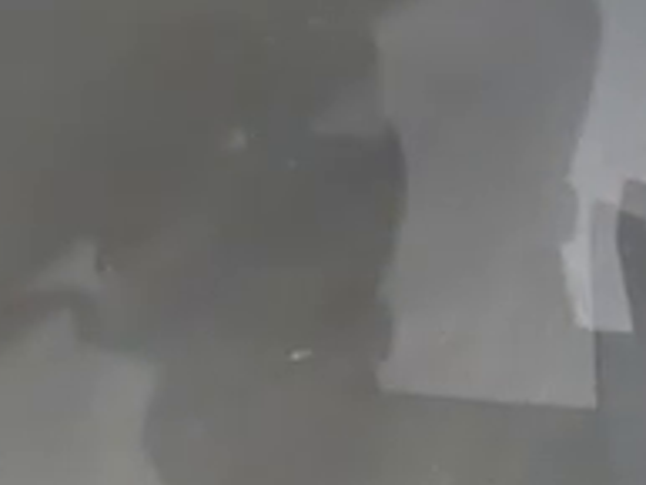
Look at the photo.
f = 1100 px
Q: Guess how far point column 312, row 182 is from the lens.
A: 17.4 centimetres.
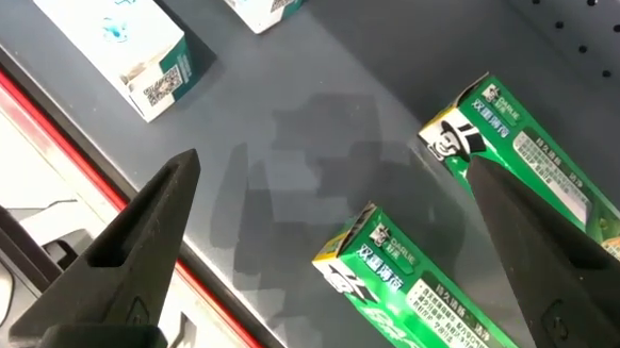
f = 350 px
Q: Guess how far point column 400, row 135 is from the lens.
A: 22.7 centimetres.
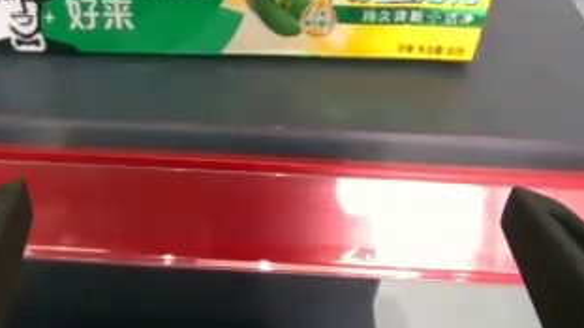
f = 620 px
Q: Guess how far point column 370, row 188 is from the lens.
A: 20.6 centimetres.
